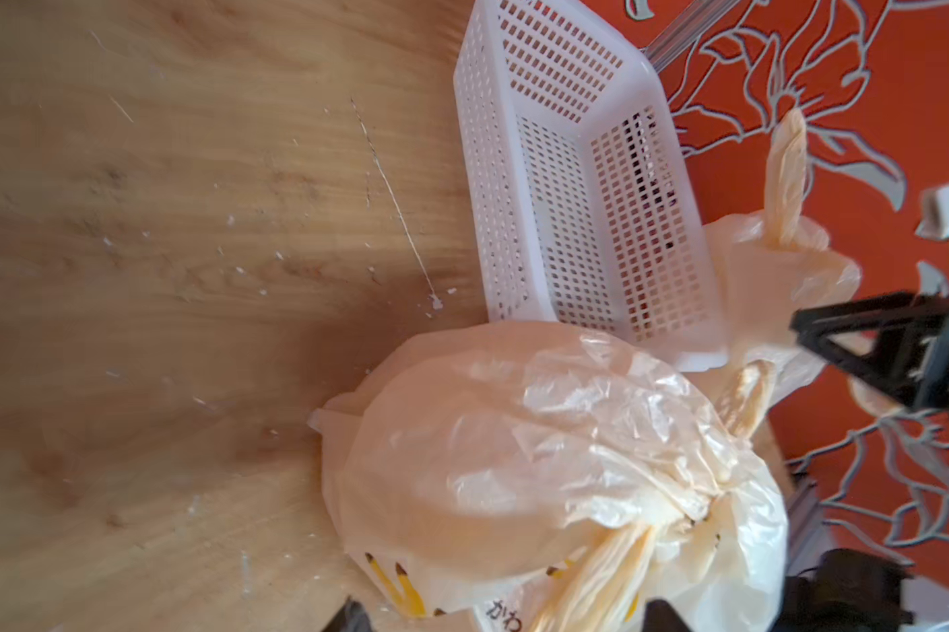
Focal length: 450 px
Work out how far the gripper fingertips are from the plastic bag at x=779, y=268. Reply in plain English. -> The distance from the fingertips to the plastic bag at x=779, y=268 is 45 cm.
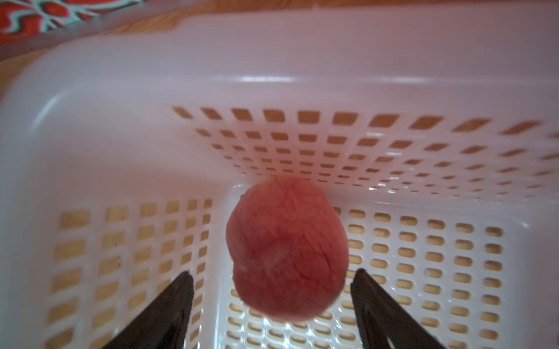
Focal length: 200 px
Work out how far the gripper fingertips are from the white perforated basket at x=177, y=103. Reply in plain English. -> The distance from the fingertips to the white perforated basket is 8 cm.
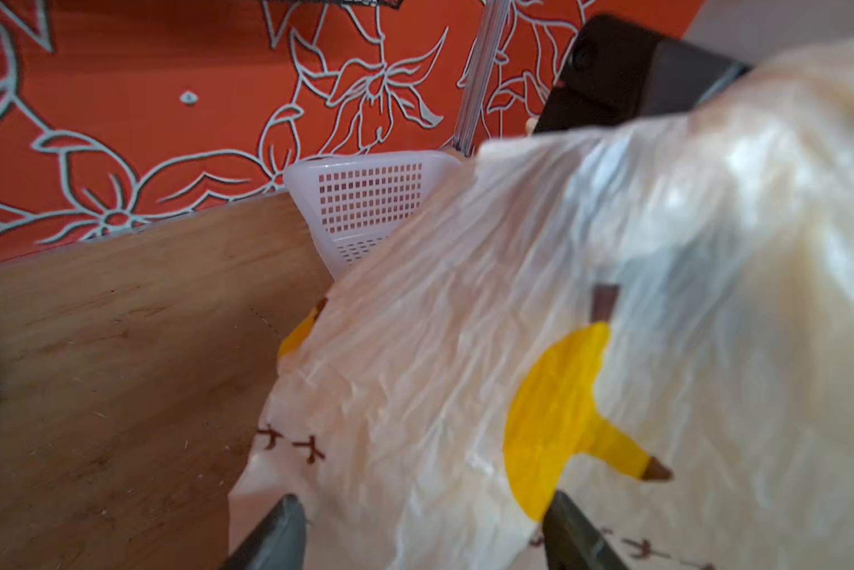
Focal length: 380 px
Work out how far the gripper fingertips are from the plastic bag at x=762, y=217. Reply in plain English. -> The distance from the fingertips to the plastic bag at x=762, y=217 is 9 cm.
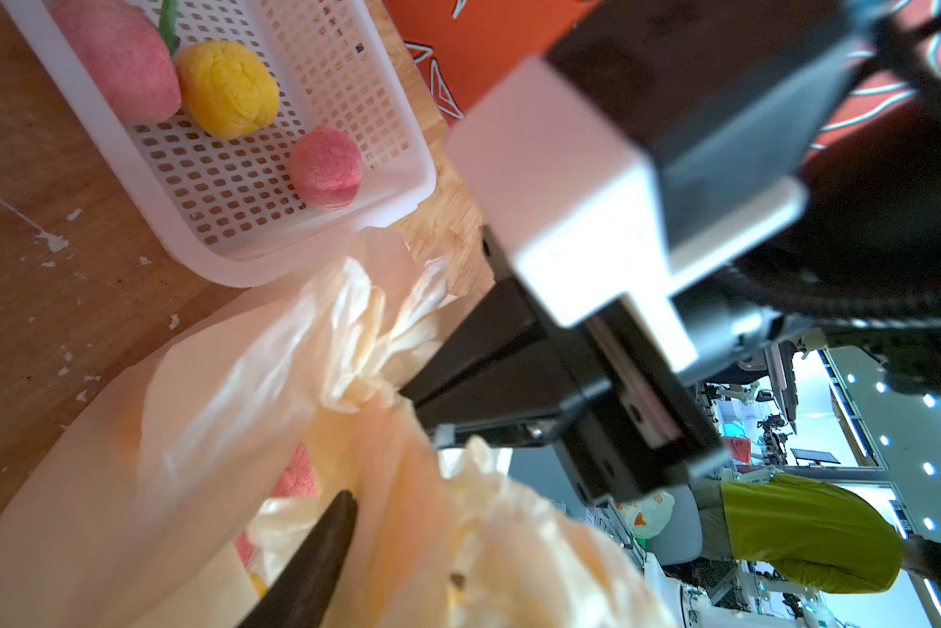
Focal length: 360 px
Work out how far the gripper fingertips are from the yellow fruit at x=227, y=82. Reply in plain English. -> The distance from the fingertips to the yellow fruit at x=227, y=82 is 31 cm.
